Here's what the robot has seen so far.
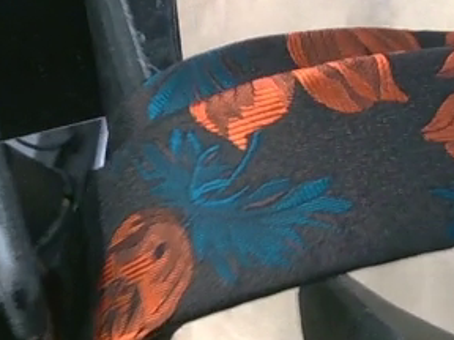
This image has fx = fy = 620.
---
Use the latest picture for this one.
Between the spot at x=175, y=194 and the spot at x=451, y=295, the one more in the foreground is the spot at x=175, y=194.
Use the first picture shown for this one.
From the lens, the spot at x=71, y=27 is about 148mm away.
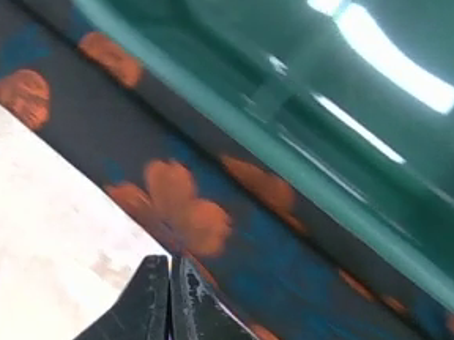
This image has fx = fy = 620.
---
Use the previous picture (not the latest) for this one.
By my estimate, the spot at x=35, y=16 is 143mm from the camera.
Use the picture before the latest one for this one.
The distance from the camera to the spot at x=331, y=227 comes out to 75mm.
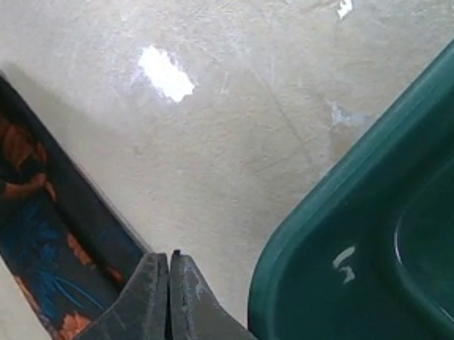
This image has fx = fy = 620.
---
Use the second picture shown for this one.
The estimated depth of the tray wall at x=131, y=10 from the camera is 136mm.
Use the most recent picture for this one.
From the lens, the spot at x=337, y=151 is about 194mm away.
